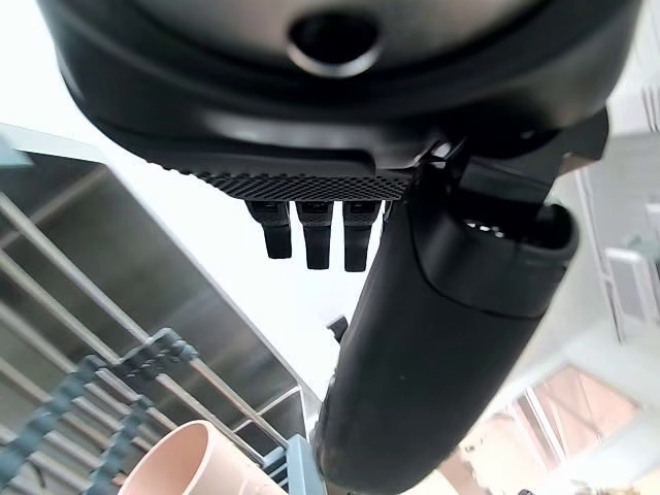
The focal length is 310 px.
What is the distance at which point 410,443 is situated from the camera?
2.89 inches

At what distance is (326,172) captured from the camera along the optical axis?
2.50 inches

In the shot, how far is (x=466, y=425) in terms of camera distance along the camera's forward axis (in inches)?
2.74

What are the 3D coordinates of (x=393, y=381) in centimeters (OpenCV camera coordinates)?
(1.0, 2.5, 6.5)

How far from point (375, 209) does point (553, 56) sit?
11.8 cm

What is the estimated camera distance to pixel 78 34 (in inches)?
1.49

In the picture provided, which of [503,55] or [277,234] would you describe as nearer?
[503,55]

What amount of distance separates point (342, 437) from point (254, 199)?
79 mm

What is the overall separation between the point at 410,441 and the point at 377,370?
0.022 meters

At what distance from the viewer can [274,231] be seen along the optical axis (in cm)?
16.0

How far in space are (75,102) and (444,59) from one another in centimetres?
5.5

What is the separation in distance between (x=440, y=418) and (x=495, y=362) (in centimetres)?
1.9

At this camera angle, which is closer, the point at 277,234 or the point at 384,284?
the point at 384,284

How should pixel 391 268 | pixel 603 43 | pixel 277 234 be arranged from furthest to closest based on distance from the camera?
pixel 277 234 → pixel 391 268 → pixel 603 43

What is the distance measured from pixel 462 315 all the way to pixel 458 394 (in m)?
0.020

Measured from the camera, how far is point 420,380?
0.209 ft

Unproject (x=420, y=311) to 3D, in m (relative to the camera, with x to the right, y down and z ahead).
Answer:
(0.014, 0.010, 0.057)

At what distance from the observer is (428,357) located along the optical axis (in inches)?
2.40

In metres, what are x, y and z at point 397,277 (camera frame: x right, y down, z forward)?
(0.010, 0.003, 0.058)

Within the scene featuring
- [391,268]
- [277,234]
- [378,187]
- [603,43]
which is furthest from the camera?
[277,234]

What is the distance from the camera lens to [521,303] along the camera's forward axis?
0.054m

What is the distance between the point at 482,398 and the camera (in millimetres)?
65

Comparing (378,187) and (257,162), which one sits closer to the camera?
(257,162)
